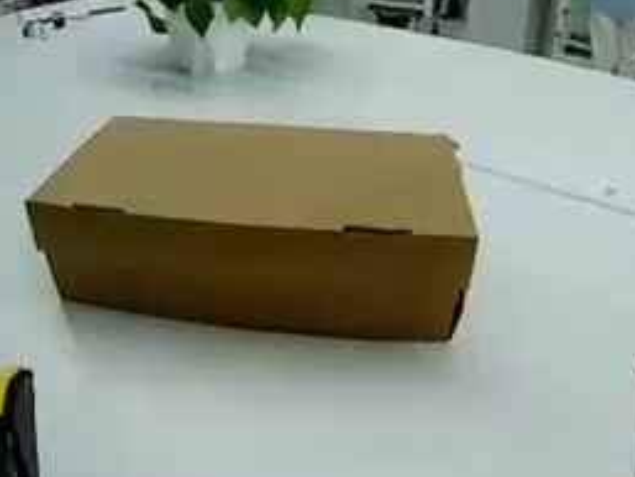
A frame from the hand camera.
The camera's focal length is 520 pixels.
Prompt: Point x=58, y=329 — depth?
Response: Estimated at 34.7 cm.

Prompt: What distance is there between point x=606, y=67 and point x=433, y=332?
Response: The distance is about 272.3 cm.

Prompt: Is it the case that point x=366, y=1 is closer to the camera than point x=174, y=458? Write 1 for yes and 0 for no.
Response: 0

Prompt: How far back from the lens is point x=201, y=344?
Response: Around 34.7 cm.

